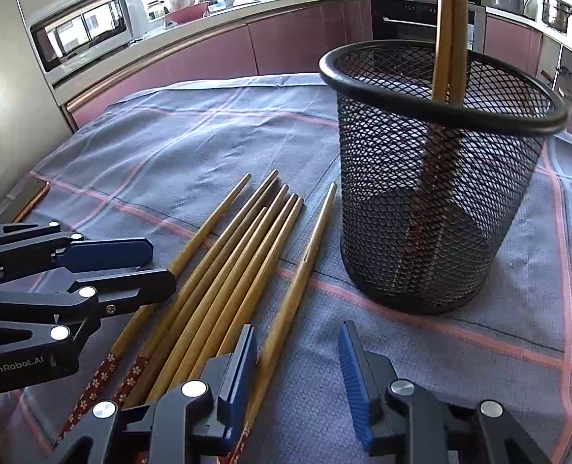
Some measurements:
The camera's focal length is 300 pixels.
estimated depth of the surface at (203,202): 20.0cm
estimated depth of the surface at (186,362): 11.9cm
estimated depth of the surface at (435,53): 10.2cm
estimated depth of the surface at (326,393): 10.6cm
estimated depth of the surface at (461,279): 10.8cm
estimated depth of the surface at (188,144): 26.0cm
